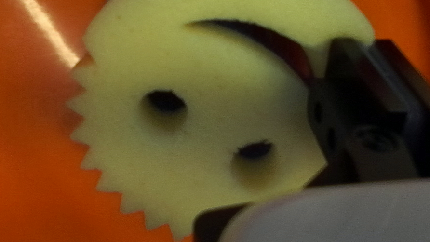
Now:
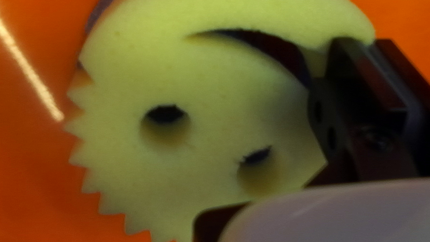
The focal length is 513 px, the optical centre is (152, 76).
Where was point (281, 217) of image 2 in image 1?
on the gripper
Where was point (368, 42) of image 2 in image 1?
on the gripper
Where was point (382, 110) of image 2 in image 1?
on the gripper
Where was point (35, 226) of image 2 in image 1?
out of view
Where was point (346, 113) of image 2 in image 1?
on the gripper
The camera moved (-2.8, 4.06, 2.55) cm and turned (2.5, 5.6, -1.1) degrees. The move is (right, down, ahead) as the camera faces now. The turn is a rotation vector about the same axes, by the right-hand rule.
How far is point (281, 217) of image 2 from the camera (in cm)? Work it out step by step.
Same point in image 1: it moves with the camera, so can't triangulate
Depth ≈ 7.4 cm
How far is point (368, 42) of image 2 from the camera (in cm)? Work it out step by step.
Same point in image 1: it moves with the camera, so can't triangulate
Depth ≈ 14.6 cm
